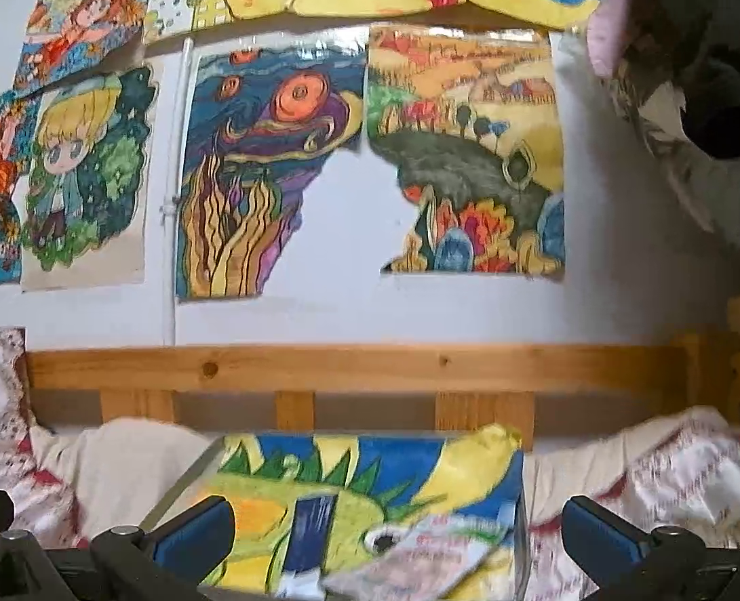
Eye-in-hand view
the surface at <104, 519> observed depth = 444 mm
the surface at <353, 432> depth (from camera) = 587 mm
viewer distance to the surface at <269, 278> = 667 mm
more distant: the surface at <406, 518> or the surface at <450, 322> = the surface at <450, 322>
